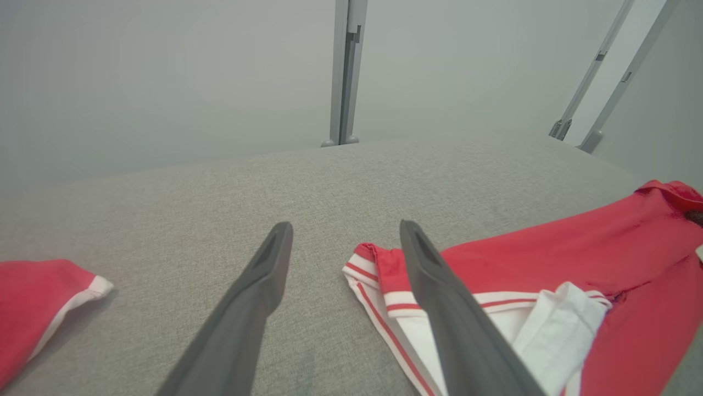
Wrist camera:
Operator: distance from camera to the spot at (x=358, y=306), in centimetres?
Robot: About 19.5 centimetres from the camera.
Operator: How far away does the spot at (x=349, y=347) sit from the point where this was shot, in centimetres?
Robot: Looks like 17.3 centimetres.
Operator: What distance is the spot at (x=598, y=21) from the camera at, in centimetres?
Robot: Estimated at 81.1 centimetres.
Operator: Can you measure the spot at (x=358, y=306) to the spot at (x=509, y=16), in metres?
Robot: 0.872 metres or so.
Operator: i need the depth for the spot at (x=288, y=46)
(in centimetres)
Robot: That's 53.6 centimetres.
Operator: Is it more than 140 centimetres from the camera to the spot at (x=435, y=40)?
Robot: No.
